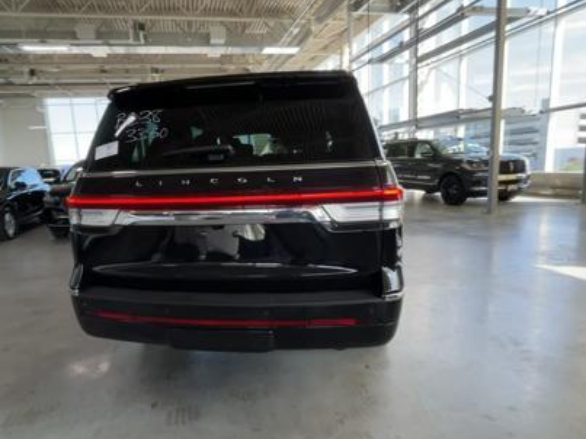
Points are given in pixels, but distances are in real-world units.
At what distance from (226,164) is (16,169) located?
705cm

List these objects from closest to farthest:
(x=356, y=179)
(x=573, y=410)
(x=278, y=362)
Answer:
(x=356, y=179)
(x=573, y=410)
(x=278, y=362)

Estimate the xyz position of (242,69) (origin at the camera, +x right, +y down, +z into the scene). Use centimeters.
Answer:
(-237, -682, 1874)

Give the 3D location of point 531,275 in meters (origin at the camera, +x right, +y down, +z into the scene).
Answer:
(2.22, 0.53, 4.00)

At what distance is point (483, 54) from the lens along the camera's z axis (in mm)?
12218

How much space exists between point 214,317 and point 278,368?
0.86 m

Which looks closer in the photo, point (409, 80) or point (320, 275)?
point (320, 275)

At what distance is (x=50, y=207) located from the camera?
6.44 meters

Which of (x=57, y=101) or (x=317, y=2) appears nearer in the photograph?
(x=317, y=2)

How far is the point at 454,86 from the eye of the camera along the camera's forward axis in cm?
1354

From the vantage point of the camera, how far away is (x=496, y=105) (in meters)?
7.81

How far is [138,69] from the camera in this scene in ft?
56.5

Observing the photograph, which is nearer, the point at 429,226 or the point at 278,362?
the point at 278,362

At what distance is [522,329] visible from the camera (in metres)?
2.84

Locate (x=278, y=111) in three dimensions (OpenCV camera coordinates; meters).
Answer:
(-0.07, -0.49, 1.86)

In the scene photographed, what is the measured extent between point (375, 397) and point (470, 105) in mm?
12566

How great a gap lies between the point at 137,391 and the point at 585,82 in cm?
1117

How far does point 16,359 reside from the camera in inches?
95.7

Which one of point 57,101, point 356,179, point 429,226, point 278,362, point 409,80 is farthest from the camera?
point 57,101

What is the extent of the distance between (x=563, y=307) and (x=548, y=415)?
157 centimetres

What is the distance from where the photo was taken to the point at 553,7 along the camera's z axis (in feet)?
33.5

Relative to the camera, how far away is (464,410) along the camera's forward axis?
195cm

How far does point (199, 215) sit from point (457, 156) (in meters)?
8.48
